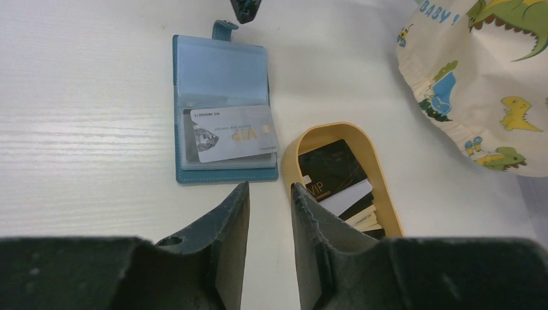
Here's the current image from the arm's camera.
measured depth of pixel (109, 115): 25 cm.
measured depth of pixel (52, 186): 22 cm.
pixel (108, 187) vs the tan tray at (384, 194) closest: Pixel (108, 187).
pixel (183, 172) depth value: 26 cm.
